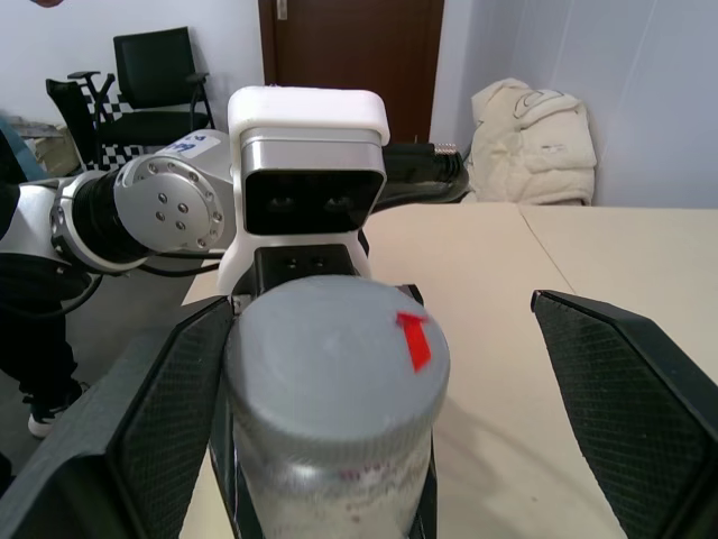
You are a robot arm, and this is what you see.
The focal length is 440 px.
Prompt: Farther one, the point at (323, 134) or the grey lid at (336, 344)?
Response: the point at (323, 134)

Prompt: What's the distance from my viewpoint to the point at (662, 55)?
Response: 33.3 in

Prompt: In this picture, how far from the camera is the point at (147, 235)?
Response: 9.7 in

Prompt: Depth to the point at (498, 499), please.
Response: 11.0 in

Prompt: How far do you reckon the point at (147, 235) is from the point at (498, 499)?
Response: 10.5 in

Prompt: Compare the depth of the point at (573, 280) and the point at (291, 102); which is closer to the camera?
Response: the point at (291, 102)

